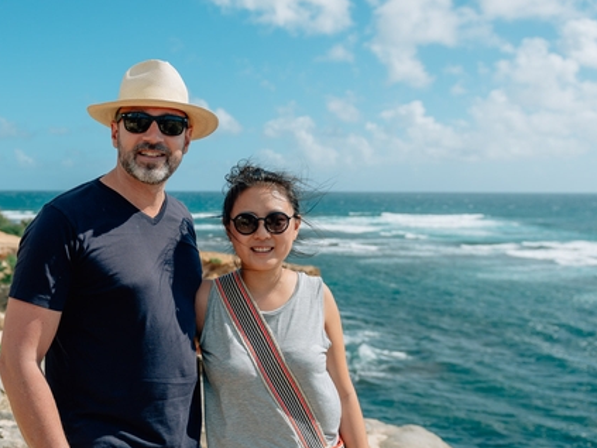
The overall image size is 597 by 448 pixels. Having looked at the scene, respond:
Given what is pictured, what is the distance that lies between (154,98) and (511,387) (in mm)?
13288

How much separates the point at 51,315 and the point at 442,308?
70.0 ft

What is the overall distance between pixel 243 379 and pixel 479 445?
9909mm

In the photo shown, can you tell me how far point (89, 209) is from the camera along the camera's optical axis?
2079mm

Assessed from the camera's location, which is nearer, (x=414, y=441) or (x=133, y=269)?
(x=133, y=269)

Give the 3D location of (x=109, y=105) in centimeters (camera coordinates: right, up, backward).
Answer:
(-72, 45, -242)

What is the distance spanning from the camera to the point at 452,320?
20707mm

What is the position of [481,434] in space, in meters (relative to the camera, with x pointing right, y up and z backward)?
(3.11, -3.63, -11.55)

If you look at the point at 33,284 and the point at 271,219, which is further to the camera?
the point at 271,219

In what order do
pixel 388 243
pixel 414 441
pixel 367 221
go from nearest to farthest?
pixel 414 441
pixel 388 243
pixel 367 221

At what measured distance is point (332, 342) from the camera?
2460 mm

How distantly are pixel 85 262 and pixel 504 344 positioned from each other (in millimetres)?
17019

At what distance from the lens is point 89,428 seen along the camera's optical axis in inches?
78.2

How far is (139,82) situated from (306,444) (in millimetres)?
1445

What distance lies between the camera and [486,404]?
1304 cm

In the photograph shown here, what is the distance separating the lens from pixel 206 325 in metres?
2.30

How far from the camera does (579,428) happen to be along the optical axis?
1197 cm

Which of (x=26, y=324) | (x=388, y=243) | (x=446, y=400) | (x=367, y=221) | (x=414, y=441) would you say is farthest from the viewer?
(x=367, y=221)

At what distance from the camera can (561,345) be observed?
57.8 ft

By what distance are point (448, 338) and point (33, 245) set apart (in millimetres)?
17327

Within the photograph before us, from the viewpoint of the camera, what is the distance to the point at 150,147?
7.66 feet

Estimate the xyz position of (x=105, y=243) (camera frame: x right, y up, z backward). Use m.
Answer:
(-0.63, -0.06, -2.05)

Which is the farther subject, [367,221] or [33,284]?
[367,221]
